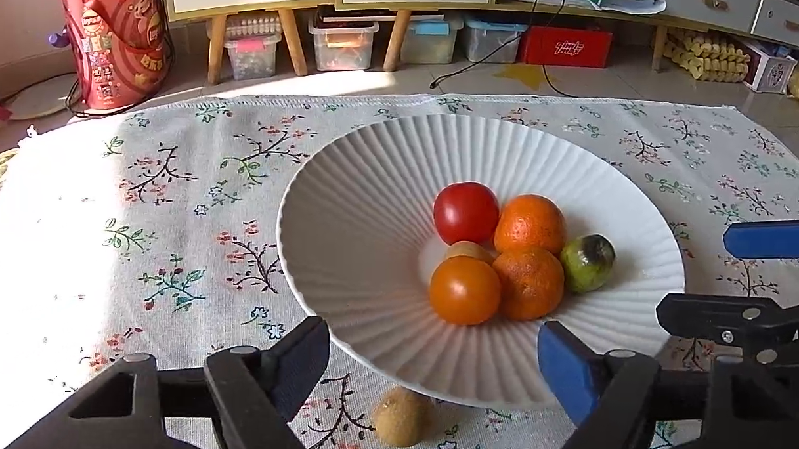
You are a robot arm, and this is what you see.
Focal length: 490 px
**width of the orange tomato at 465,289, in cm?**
I'd put it at 3.3 cm.

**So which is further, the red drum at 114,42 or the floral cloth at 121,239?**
The red drum is further.

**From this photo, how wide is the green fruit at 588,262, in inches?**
Around 1.0 in, I'd say.

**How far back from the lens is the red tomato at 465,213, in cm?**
26.3 cm from the camera.

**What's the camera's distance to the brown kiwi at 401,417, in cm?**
The depth is 18.1 cm.

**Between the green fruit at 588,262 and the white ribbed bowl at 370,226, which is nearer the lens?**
Going with the green fruit.

